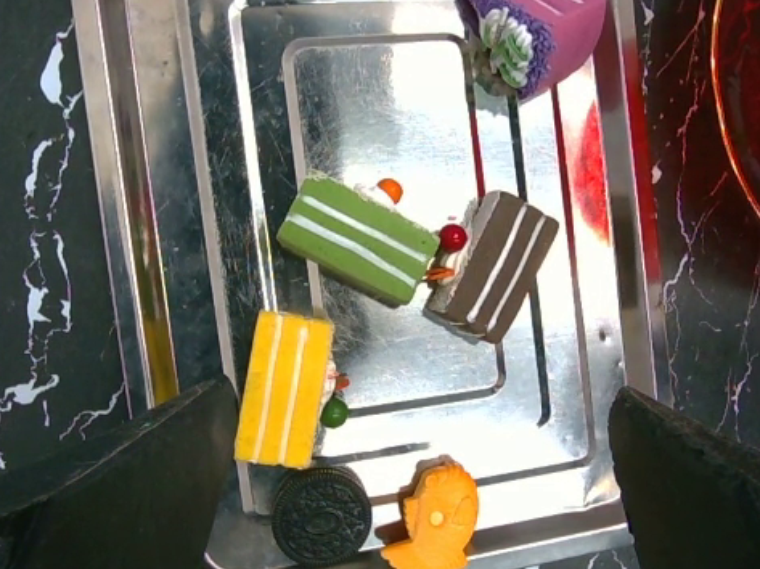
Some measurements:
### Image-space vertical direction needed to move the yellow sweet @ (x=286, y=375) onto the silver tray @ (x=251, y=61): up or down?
up

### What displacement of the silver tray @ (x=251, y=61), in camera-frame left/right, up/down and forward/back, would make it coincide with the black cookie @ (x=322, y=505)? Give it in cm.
right 3.3cm; down 20.3cm; back 0.2cm

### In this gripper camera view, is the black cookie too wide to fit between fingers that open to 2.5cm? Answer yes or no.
yes

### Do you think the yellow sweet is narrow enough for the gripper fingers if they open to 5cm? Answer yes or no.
yes

